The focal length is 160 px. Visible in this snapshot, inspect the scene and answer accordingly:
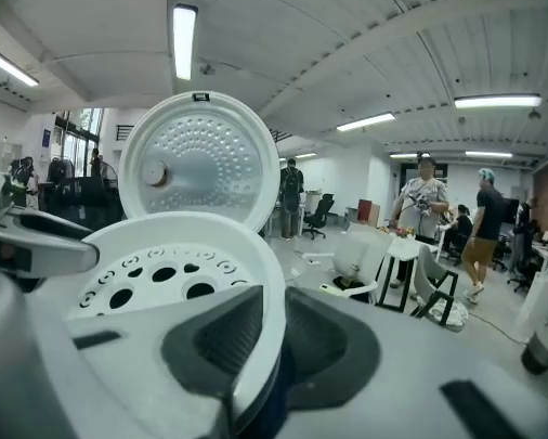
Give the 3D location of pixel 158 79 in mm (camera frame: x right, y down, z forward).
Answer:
(-1864, -2197, 1751)

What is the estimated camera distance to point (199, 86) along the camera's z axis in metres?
2.199

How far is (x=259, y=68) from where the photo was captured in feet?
6.004

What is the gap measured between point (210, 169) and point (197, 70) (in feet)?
9.378

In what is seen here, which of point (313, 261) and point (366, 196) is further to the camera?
point (366, 196)

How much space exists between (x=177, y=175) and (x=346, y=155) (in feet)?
17.546

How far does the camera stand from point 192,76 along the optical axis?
189.8 centimetres

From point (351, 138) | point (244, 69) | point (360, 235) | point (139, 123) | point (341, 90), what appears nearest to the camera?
point (139, 123)

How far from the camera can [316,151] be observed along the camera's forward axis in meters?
5.183

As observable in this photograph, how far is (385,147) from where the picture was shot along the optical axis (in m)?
4.291

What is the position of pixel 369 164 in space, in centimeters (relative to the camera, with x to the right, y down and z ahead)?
(280.1, -158.5, 418.6)

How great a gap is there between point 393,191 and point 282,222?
449.3 cm

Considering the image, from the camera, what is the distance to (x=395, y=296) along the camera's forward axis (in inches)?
67.19

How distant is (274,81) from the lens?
7.082 feet

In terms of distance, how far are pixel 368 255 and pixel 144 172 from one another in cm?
127.8

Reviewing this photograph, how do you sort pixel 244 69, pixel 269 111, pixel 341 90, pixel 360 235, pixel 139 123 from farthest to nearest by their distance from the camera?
pixel 269 111, pixel 341 90, pixel 244 69, pixel 360 235, pixel 139 123

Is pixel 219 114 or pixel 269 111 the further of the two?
pixel 269 111

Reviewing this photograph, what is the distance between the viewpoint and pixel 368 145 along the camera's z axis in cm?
408.9

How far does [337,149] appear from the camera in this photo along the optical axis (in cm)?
472.6

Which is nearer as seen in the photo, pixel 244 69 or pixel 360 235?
pixel 360 235

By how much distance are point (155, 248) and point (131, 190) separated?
14.0 cm

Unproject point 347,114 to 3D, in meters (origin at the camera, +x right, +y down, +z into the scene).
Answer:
(1.590, -2.263, 2.953)

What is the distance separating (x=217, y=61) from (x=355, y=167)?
4424 mm
